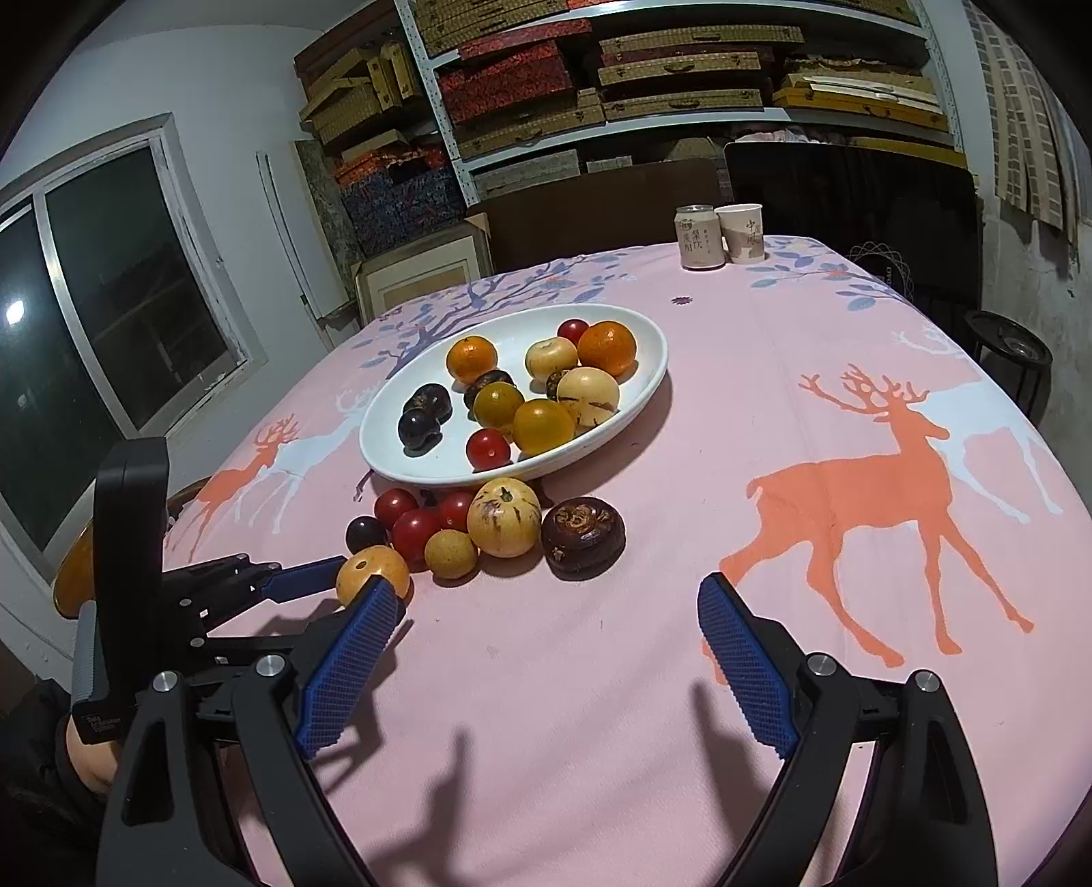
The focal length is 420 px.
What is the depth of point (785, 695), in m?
0.063
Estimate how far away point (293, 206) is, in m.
1.229
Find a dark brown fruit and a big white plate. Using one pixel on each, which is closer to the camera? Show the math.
Dark brown fruit: at (581, 531), depth ~ 20.0 cm
Big white plate: at (449, 454), depth ~ 30.7 cm
Comparison: 20.0 < 30.7
Answer: dark brown fruit
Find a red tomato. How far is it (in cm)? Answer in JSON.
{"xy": [418, 525], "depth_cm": 23.0}
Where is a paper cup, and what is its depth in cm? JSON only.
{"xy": [741, 220], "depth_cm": 46.1}
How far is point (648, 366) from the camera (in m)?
0.308
